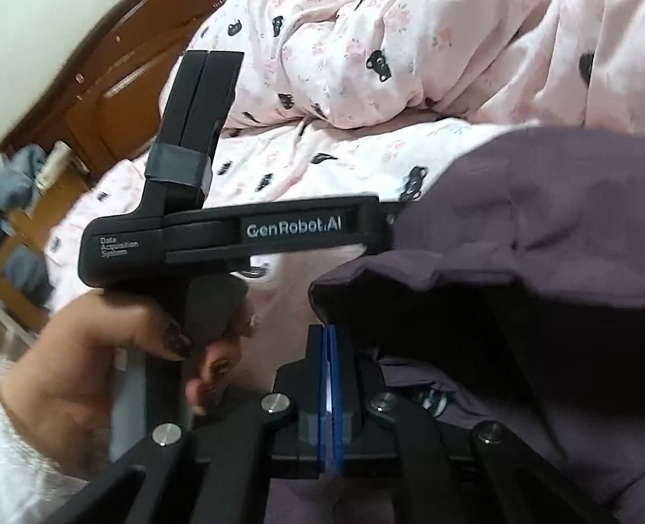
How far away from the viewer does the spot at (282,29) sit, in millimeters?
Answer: 380 millimeters
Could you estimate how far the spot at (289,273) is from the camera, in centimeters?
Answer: 28.0 centimeters
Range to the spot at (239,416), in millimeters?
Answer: 78 millimeters
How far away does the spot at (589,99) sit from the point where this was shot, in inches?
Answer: 6.4 inches
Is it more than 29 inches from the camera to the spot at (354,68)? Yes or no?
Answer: no
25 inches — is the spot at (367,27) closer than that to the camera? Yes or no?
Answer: yes
